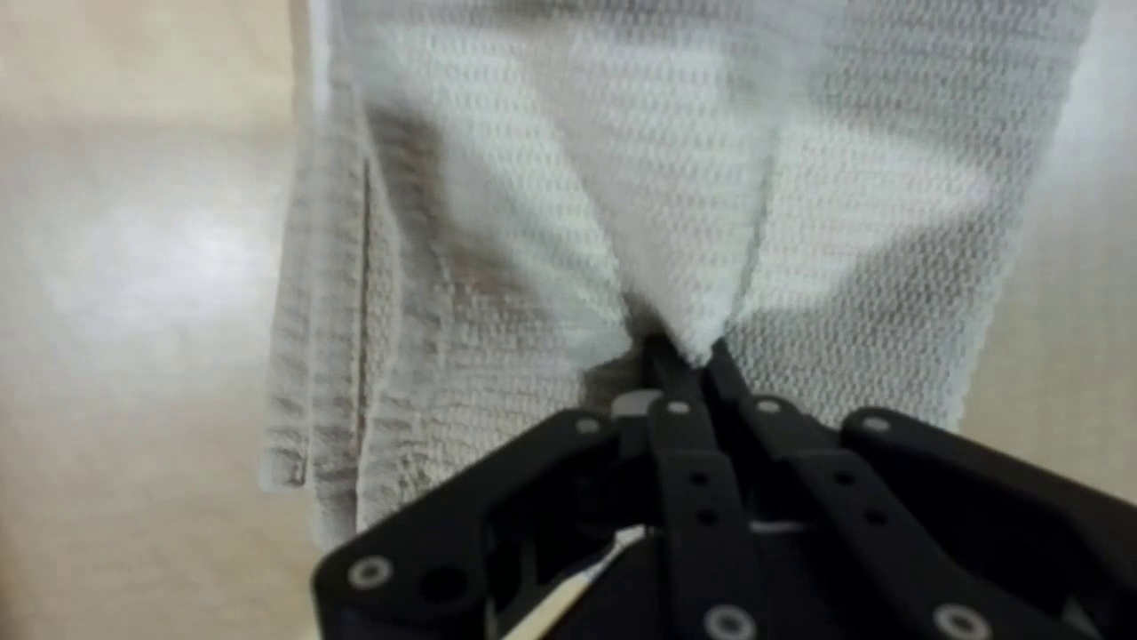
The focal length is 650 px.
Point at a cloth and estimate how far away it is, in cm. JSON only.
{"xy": [665, 177], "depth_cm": 14.2}
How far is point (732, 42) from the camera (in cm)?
13.7
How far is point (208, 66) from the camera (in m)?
0.157
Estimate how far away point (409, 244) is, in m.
0.154
